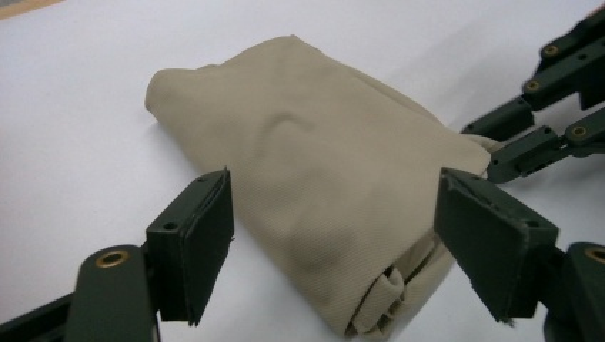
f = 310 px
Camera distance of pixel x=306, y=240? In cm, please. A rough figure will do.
14 cm
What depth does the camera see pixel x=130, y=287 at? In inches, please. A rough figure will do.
2 in
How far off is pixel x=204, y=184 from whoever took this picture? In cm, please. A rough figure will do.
9 cm
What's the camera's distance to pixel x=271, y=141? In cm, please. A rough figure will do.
16 cm
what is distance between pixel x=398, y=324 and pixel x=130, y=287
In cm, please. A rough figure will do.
12 cm
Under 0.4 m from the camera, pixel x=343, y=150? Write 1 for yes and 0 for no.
1
